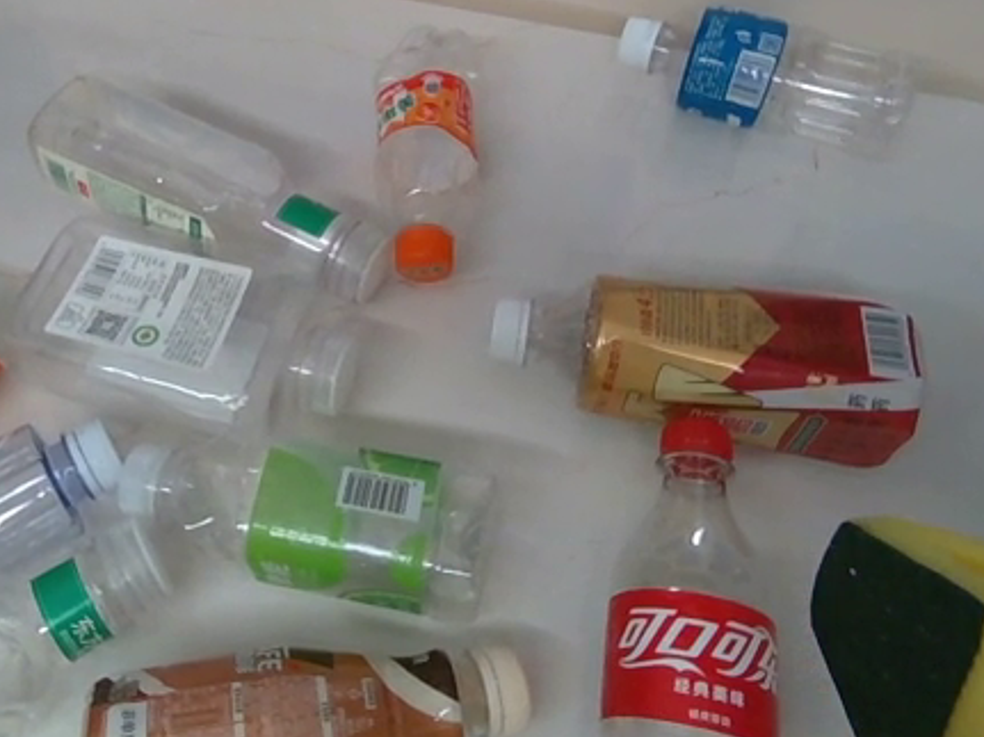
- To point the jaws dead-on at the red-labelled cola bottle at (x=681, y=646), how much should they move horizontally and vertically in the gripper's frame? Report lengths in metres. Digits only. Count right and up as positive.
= [+0.110, -0.202]
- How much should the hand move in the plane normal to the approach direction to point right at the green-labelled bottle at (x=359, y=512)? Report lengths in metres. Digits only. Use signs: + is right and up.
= [-0.006, -0.186]
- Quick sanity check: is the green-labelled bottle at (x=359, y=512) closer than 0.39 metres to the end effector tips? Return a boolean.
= True
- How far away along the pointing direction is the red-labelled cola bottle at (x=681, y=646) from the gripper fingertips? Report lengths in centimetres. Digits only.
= 15.0
